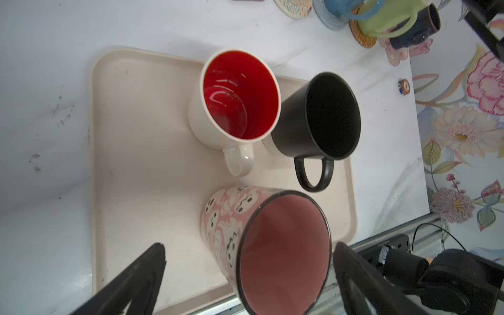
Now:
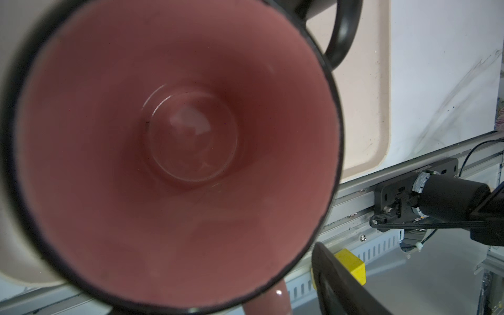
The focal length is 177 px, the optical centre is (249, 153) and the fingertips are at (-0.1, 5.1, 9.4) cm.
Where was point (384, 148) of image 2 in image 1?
[354, 228]
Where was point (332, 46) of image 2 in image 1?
[321, 181]
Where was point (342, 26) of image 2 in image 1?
[326, 171]
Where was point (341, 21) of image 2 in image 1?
[325, 169]
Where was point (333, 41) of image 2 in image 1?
[321, 179]
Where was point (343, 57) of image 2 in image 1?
[327, 185]
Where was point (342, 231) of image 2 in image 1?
[330, 296]
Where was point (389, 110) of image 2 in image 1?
[354, 200]
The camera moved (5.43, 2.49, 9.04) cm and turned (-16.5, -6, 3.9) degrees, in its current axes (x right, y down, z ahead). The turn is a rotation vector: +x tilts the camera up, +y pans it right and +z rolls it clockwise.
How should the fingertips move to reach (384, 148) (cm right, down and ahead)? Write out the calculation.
Match in image 1: (354, 228)
Lens distortion: small, but non-square pixels can throw off triangulation
Estimated depth: about 23.8 cm
Right of the camera: about 18.2 cm
Down from the camera: about -0.5 cm
Offset = (right, down, depth) - fingertips = (18.2, -0.5, 23.8) - (-0.1, 5.1, 9.4) = (18.3, -5.6, 14.4) cm
Between the fingers? no
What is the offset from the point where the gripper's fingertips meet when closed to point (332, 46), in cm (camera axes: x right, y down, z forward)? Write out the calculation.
Match in image 1: (321, 181)
Lens distortion: small, but non-square pixels can throw off triangulation
Estimated depth: about 10.2 cm
Right of the camera: about 4.8 cm
Down from the camera: about -5.8 cm
Offset = (right, down, depth) - fingertips = (4.8, -5.8, 10.2) - (-0.1, 5.1, 9.4) = (4.9, -10.9, 0.8) cm
Between the fingers? no
